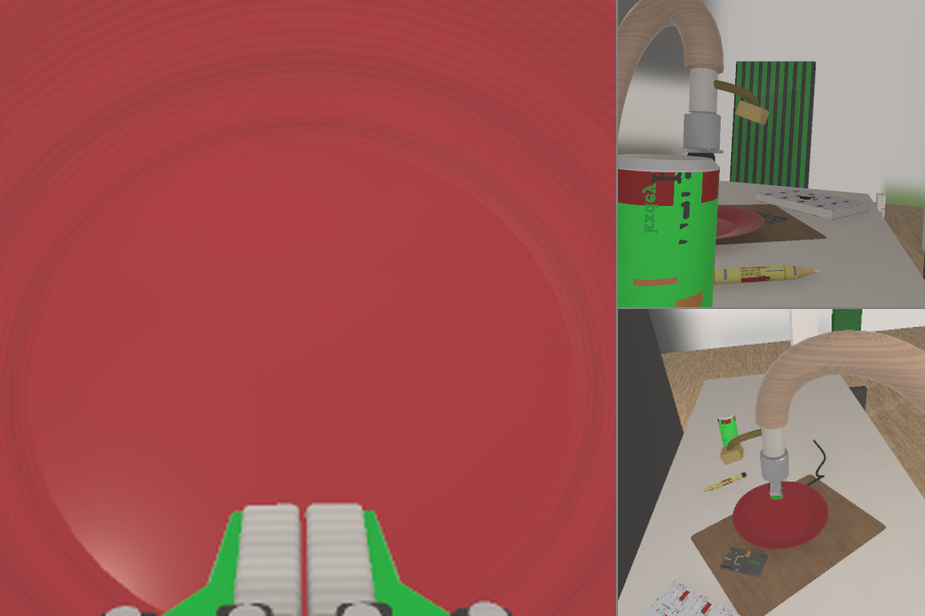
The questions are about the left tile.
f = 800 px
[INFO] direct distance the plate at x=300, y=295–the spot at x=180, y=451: 4.8 cm.
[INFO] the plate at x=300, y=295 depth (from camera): 17.9 cm.
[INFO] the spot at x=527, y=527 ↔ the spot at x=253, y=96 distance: 12.3 cm.
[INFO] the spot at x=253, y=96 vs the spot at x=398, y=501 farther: The spot at x=398, y=501.
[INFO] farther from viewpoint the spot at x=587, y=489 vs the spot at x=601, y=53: The spot at x=587, y=489.
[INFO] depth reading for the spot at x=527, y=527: 19.9 cm.
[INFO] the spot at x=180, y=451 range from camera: 18.9 cm.
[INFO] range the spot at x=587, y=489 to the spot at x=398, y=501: 4.5 cm.
